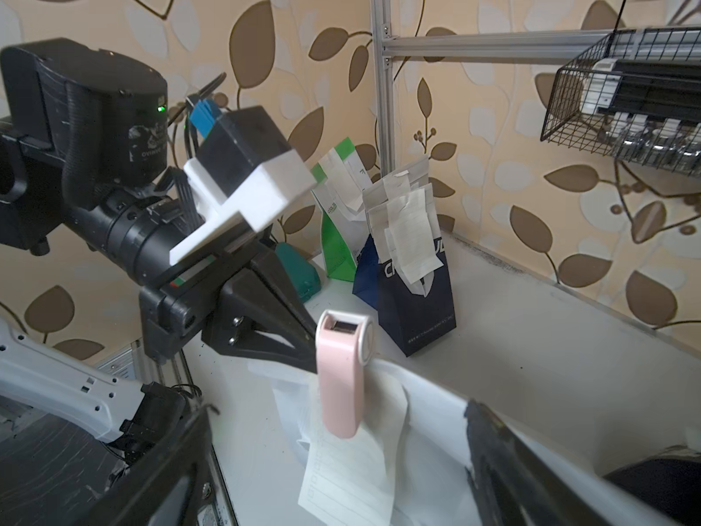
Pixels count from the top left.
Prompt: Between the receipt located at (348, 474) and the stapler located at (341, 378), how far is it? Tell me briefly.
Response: Straight line: 9.4 centimeters.

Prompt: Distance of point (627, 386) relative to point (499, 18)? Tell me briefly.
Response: 61.3 centimeters

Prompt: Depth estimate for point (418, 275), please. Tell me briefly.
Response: I'd say 51.0 centimeters.

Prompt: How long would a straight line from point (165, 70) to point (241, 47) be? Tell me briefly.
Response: About 15.0 centimeters, straight-line.

